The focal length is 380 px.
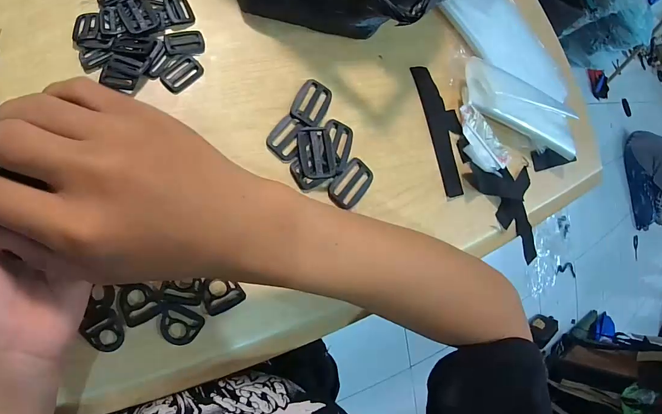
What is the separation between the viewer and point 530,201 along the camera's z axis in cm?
43.0

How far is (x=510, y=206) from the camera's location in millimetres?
408

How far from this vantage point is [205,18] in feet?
0.94

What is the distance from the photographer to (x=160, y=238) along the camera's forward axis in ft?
0.43

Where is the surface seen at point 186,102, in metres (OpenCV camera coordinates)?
(-0.108, -0.084, 0.268)

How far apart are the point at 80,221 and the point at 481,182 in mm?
374

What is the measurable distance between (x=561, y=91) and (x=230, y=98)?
19.60 inches

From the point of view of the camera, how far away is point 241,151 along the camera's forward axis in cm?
28.1

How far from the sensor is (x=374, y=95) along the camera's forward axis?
34.3cm

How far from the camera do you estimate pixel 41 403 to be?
0.14 metres

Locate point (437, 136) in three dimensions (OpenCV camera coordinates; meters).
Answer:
(0.112, -0.073, 0.370)

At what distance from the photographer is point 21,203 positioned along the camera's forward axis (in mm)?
101

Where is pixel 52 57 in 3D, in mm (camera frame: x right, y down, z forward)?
(-217, -133, 226)

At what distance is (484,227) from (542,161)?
0.512ft

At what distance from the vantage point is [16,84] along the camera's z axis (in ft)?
0.69

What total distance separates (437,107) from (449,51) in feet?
0.28
